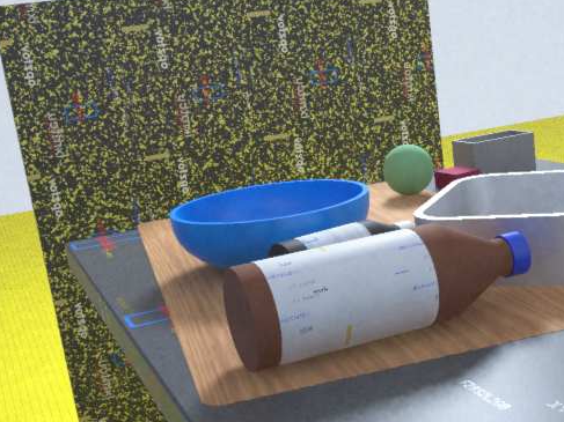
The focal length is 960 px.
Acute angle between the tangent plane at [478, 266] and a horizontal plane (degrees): 80°
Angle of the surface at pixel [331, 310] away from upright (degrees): 5°
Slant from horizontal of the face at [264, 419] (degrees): 0°
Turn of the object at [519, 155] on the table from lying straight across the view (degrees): 21°
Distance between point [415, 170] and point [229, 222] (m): 0.33 meters
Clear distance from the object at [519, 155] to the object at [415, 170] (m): 0.05 meters
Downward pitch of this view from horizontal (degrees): 11°
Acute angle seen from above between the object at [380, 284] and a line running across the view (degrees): 19°
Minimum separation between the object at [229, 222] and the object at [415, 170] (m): 0.15 meters
